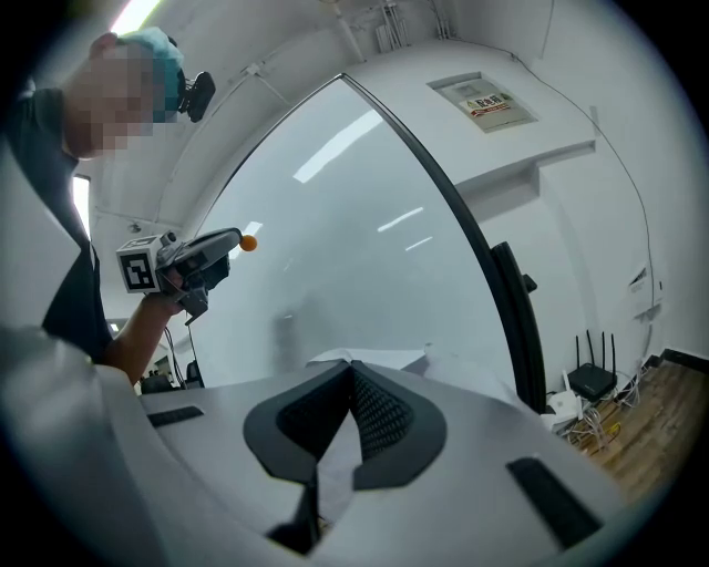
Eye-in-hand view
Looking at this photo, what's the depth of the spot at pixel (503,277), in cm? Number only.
16.9
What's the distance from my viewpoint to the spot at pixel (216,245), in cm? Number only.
19.6
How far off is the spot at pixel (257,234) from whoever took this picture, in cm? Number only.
36.3
